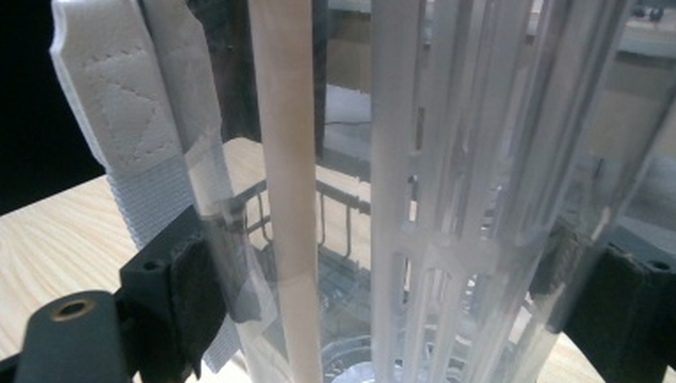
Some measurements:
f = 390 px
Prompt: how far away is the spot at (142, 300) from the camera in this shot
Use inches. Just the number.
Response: 2.6

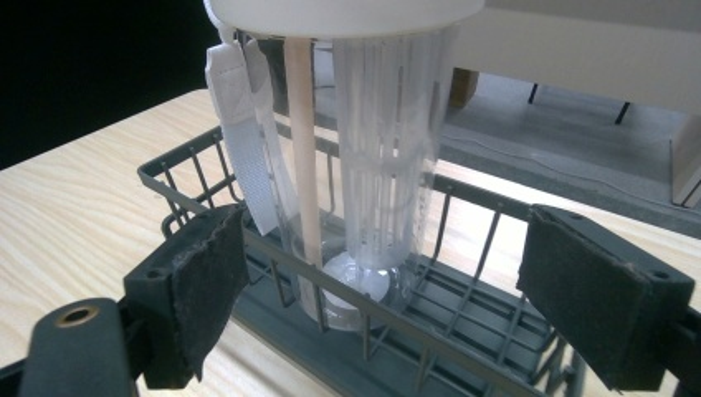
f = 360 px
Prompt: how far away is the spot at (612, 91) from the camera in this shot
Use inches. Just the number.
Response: 50.6

